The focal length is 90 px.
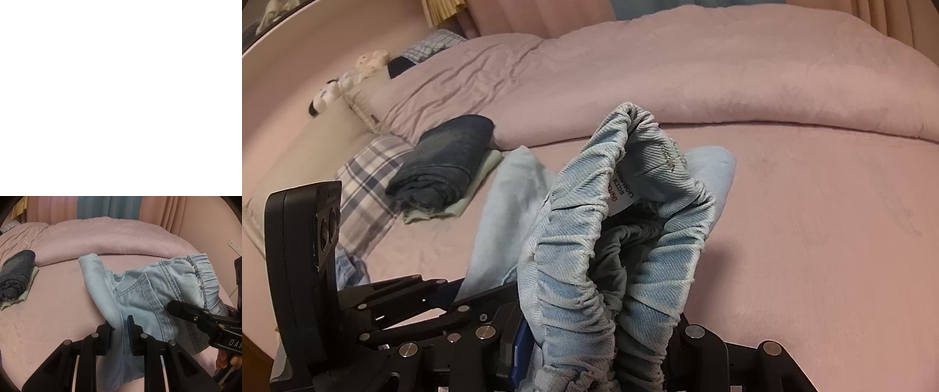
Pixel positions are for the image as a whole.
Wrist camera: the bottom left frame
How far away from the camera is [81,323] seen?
18.2 cm

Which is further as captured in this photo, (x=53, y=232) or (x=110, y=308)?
(x=53, y=232)

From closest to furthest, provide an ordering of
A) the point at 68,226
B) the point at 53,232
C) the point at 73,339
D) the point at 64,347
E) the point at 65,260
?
the point at 64,347, the point at 73,339, the point at 65,260, the point at 53,232, the point at 68,226

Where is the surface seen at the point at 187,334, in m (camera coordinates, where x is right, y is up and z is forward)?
(0.103, -0.063, 0.108)

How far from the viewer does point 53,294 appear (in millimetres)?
221

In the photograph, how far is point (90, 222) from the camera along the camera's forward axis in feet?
1.911

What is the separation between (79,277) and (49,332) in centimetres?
18.8

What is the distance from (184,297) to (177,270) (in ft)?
0.150

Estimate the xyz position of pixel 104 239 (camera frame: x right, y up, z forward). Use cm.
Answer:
(-6.6, 22.7, 33.2)

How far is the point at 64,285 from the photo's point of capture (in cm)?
24.6

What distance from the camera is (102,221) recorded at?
0.621 metres

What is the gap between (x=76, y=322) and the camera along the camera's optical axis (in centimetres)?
18.2

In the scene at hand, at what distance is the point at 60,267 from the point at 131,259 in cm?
29.1

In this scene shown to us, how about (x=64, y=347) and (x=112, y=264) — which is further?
(x=112, y=264)

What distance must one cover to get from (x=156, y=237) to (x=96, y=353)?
1.925 feet

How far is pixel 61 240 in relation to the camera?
0.306m

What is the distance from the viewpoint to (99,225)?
0.538m
